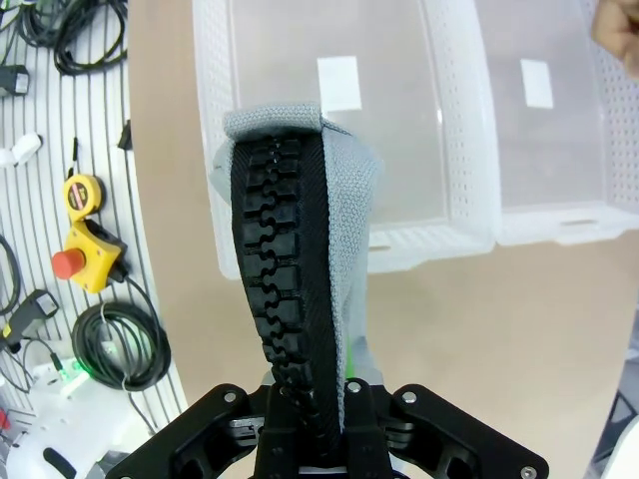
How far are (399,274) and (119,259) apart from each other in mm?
387

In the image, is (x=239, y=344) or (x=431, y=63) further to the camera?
(x=239, y=344)

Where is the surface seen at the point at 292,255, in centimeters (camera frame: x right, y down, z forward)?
(-0.6, 0.2, 7.6)

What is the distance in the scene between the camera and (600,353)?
0.367 meters

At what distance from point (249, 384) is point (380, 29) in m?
0.387

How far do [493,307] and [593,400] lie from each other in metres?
0.268

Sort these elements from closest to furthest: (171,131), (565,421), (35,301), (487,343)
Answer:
(171,131) < (487,343) < (565,421) < (35,301)

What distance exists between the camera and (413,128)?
0.315m

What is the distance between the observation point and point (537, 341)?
0.361 m

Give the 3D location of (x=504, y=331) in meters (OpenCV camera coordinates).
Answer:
(0.204, 0.094, 0.358)

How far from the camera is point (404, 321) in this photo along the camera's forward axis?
1.166ft

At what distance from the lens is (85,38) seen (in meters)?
0.411

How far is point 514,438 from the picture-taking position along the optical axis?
0.393 meters

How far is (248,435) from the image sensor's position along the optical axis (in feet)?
0.332

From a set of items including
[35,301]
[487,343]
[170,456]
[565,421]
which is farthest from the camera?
[35,301]

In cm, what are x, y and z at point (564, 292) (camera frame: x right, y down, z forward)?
(28.2, 5.3, 34.9)

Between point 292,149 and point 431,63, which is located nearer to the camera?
point 292,149

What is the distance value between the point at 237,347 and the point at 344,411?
29.2 centimetres

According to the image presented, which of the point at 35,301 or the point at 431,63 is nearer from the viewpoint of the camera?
the point at 431,63

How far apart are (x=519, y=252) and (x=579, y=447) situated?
381 millimetres

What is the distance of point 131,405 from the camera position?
50.8 cm

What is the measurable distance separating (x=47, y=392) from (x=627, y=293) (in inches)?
33.76

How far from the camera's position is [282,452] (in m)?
0.077
